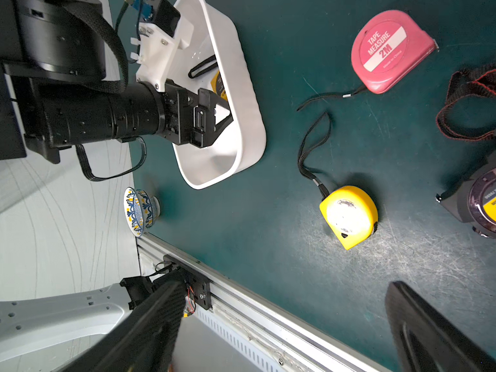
Seen from the wrist camera, the pink tape measure near (392, 45) sits off the gripper axis vertically, at 3.8 in up.
Ignoring sideways offset, the pink tape measure near (392, 45) is ahead of the fingertips along the gripper's pointing direction by 6.6 in.
Horizontally, the pink tape measure near (392, 45) is offset from the gripper to the right.
